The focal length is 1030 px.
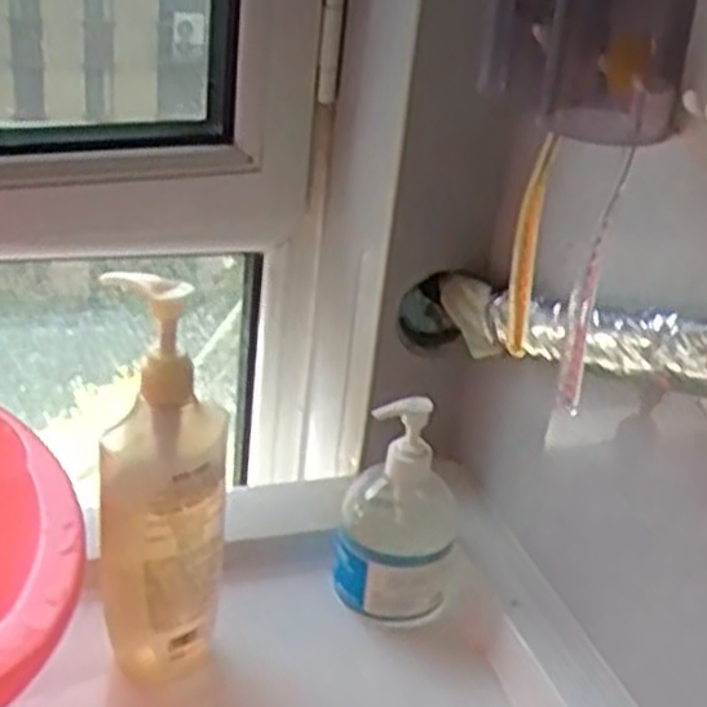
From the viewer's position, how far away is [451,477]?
0.877 meters

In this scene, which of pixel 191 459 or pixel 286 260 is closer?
pixel 191 459

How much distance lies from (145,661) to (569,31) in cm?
47.4

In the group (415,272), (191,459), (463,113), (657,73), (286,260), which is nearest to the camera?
(657,73)

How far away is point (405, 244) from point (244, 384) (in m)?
0.295

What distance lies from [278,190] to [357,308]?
145 mm

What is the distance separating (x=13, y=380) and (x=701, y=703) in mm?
658

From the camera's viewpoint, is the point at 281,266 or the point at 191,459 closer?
the point at 191,459

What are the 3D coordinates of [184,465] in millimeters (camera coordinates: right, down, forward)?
(-101, 67, 611)

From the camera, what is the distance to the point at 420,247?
2.532ft

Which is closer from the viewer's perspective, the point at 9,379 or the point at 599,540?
the point at 599,540

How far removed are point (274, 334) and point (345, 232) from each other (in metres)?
0.124

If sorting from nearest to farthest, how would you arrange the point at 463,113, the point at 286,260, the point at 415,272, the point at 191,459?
the point at 191,459 → the point at 463,113 → the point at 415,272 → the point at 286,260

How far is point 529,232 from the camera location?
55.3cm

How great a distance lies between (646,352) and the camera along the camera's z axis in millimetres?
571

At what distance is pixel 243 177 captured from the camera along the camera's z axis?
2.812 ft

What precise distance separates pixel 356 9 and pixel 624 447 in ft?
1.310

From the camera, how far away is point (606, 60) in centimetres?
46.8

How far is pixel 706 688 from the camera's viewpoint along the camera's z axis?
73.5 cm

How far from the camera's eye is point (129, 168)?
0.829 metres

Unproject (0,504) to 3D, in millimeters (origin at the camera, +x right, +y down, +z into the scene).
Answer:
(-227, 97, 660)

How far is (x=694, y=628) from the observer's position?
29.57 inches

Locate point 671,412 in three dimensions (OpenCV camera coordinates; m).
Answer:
(0.241, 0.045, 0.780)
